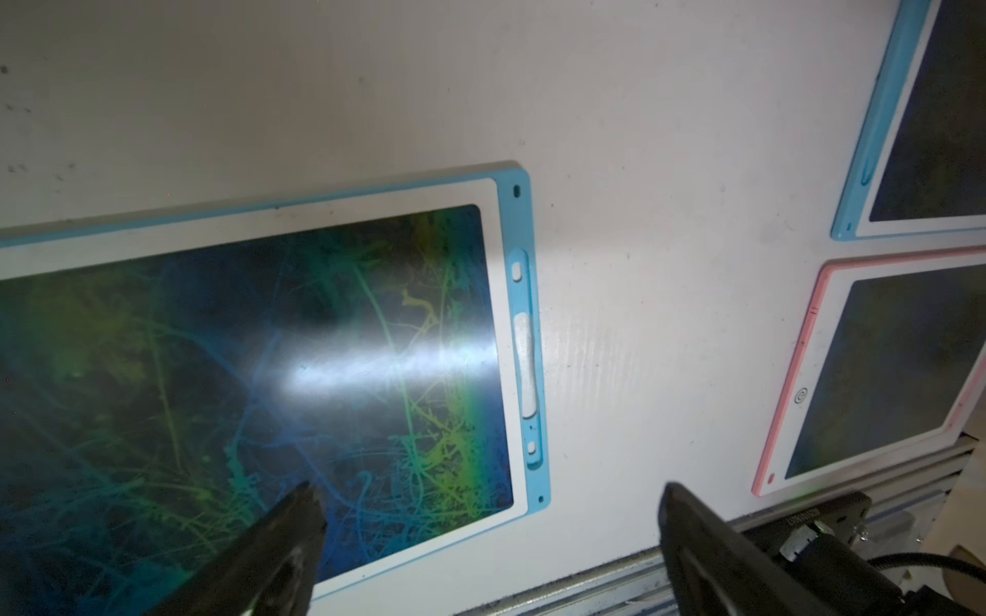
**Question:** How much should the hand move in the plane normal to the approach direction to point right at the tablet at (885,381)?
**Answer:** right by 33.5 cm, down by 9.8 cm

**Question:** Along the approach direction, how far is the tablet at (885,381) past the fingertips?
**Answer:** ~17.1 cm

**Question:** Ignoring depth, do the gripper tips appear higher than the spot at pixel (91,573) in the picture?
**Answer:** yes

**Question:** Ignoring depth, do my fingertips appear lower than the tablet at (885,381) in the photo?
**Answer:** yes

